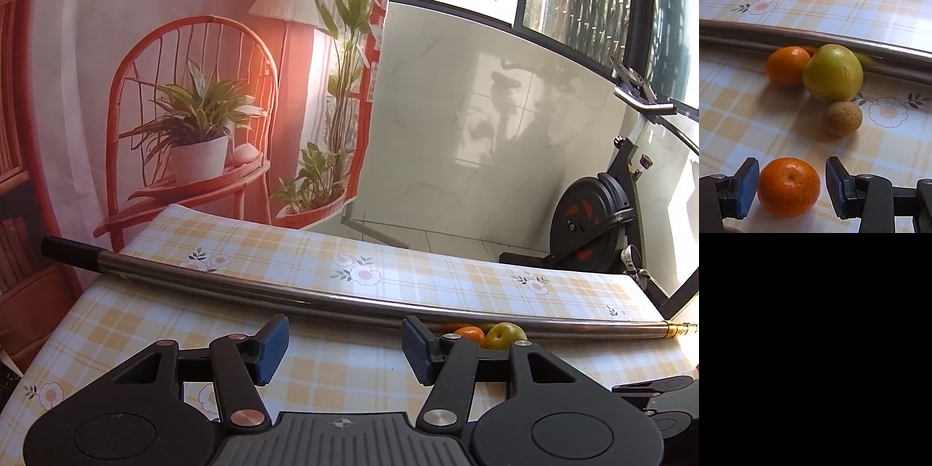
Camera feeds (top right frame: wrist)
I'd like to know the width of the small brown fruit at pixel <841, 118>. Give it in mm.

It measures about 29 mm.

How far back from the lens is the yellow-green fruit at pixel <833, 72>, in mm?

Somewhere near 206 mm.

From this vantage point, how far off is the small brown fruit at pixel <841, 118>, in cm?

The depth is 19.8 cm.

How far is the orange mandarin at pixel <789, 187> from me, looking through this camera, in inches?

I'd say 6.4 in.

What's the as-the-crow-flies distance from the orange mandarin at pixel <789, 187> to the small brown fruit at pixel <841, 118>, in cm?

Looks like 6.3 cm.

